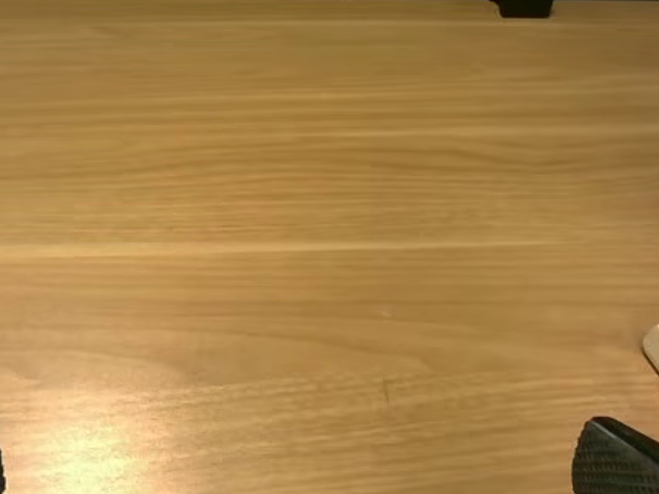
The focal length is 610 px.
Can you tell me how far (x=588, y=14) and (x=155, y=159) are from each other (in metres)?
0.450

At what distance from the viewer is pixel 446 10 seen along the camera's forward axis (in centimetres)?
57.1

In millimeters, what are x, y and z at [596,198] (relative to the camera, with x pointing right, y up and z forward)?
(156, 29, 369)

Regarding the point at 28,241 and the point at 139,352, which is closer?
the point at 139,352

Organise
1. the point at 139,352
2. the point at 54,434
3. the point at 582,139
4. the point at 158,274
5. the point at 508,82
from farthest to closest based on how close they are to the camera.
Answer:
the point at 508,82, the point at 582,139, the point at 158,274, the point at 139,352, the point at 54,434

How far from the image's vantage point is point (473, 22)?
0.553 metres

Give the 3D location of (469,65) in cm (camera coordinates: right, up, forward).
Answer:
(11.0, 14.4, 48.8)

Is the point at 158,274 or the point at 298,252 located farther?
the point at 298,252

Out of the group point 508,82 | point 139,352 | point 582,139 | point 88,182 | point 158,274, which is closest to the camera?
point 139,352

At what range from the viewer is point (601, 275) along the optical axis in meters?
0.319

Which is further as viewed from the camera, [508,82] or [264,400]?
[508,82]

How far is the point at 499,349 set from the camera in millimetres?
277

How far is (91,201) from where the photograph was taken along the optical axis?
0.326m

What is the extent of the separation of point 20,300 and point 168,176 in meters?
0.115

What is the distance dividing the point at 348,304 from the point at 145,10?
14.88 inches

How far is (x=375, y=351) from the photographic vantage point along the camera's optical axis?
0.882ft

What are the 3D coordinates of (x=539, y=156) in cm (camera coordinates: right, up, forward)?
(13.3, 5.8, 39.7)

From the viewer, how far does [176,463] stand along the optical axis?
0.722 feet

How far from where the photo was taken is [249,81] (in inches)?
17.40

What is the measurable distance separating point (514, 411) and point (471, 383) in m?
0.020

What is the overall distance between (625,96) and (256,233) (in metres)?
0.318

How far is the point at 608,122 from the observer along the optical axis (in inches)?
17.19

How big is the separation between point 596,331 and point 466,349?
6.5 centimetres
